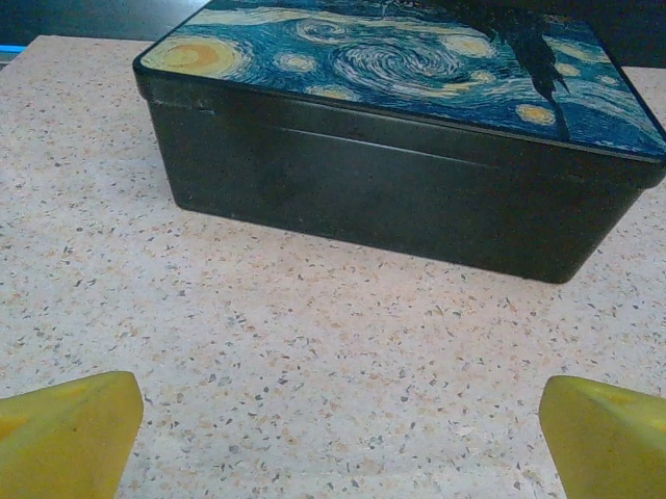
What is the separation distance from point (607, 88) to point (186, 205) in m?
0.23

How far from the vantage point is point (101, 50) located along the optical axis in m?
0.38

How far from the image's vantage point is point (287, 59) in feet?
0.64

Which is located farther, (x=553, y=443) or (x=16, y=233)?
(x=16, y=233)

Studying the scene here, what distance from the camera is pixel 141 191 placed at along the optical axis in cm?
24.9

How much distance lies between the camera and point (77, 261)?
0.688 feet

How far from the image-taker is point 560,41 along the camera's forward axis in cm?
24.3

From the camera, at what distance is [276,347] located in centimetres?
18.6

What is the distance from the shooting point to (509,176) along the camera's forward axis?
0.596 feet

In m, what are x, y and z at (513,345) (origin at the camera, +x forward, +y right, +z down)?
(0.197, 0.088, 0.047)

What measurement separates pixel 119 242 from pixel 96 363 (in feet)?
0.24

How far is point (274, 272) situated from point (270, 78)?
0.10 m

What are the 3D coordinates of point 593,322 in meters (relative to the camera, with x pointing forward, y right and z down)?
(0.211, 0.137, 0.039)

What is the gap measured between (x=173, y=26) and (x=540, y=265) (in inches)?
15.42

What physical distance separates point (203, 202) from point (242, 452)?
0.14m

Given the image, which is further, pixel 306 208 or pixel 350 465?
pixel 306 208

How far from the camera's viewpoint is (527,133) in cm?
16.8

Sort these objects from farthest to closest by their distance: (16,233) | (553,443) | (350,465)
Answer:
(16,233) > (350,465) > (553,443)

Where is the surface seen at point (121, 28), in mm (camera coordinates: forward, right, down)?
(390, -206, -215)

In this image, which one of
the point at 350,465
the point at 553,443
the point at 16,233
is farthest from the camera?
the point at 16,233

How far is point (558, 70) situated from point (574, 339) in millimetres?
141

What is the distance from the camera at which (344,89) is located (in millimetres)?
179
